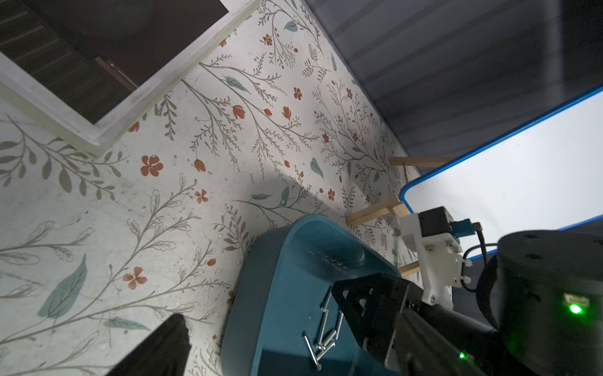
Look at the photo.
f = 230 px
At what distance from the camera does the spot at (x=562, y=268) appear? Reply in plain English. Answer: It's roughly 12.0 centimetres from the lens.
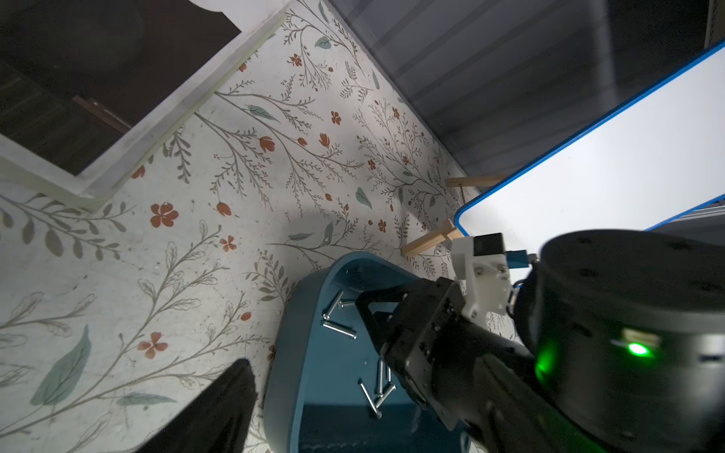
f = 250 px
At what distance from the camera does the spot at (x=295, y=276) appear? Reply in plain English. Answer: It's roughly 23.3 centimetres from the lens.
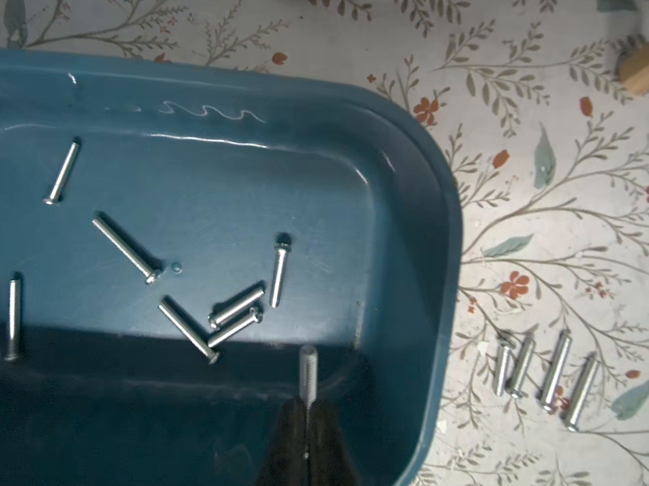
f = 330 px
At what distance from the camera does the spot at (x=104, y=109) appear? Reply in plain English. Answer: It's roughly 15.1 centimetres from the lens.
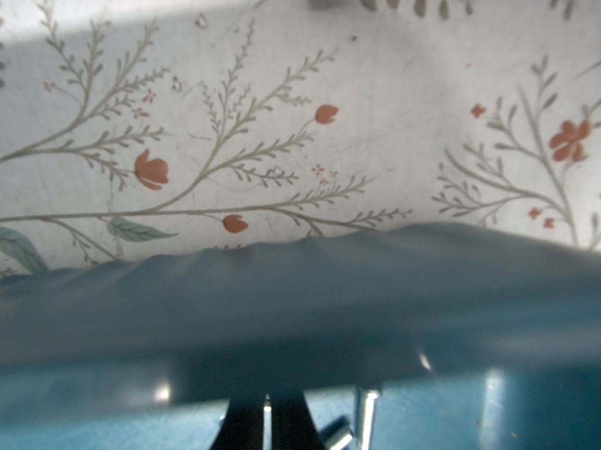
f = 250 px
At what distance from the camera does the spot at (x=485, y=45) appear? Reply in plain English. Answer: It's roughly 8.5 centimetres from the lens.
